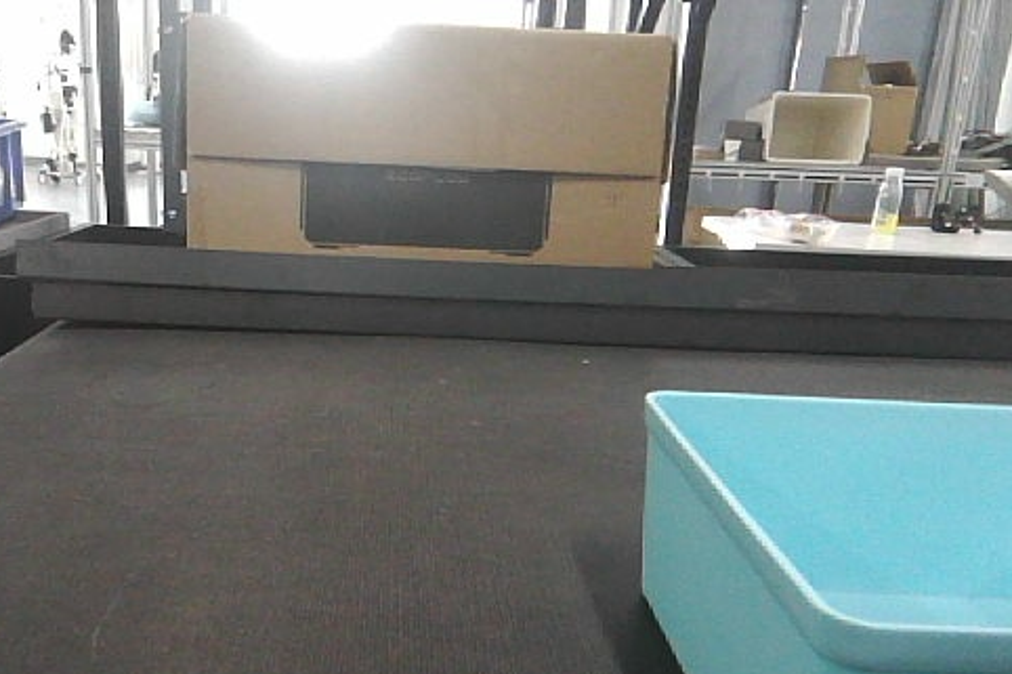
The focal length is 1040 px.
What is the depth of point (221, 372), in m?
0.893
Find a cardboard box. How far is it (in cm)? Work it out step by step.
Location: (431, 137)
Edge pixels: (186, 132), (666, 151)
Apparent span = sqrt((666 - 186)^2 + (151 - 132)^2) = 480 px
Physical span ≈ 46.7 cm
Depth = focal length * physical span / apparent span = 1040 * 46.7 / 480 = 101.2 cm
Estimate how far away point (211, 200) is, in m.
1.028
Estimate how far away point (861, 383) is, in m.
0.935
